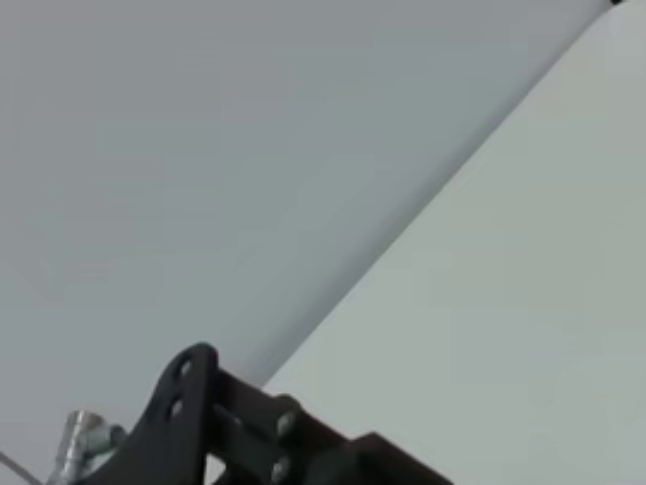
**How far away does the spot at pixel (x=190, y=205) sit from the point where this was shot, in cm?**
I'd estimate 73.6cm.

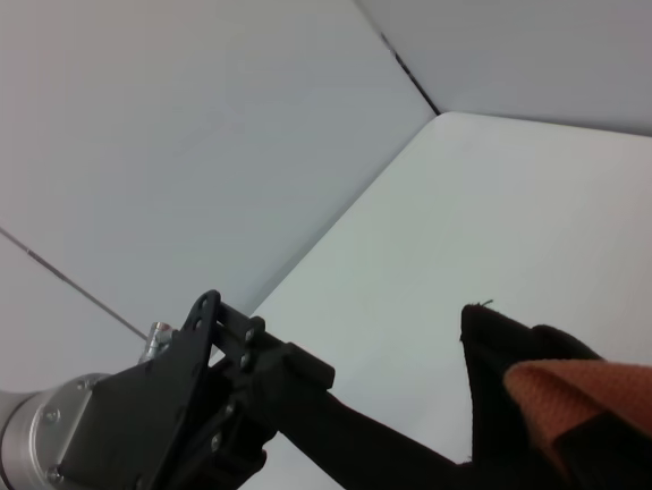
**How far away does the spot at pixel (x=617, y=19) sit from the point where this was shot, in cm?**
I'd estimate 46.1cm.

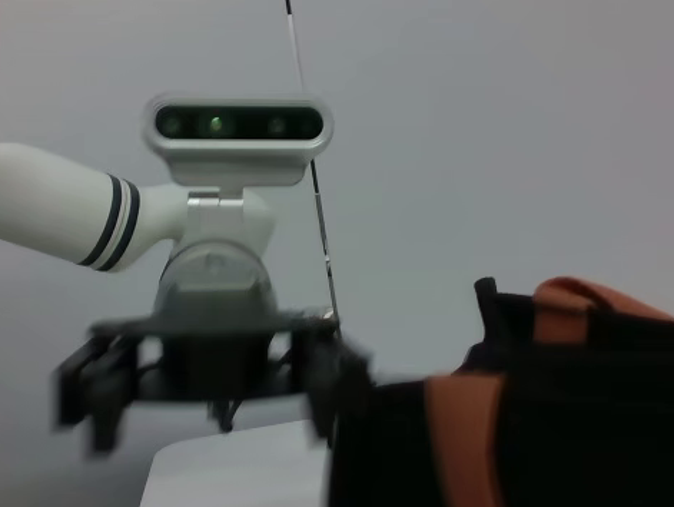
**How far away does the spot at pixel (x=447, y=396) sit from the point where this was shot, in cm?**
I'd estimate 29.5cm.

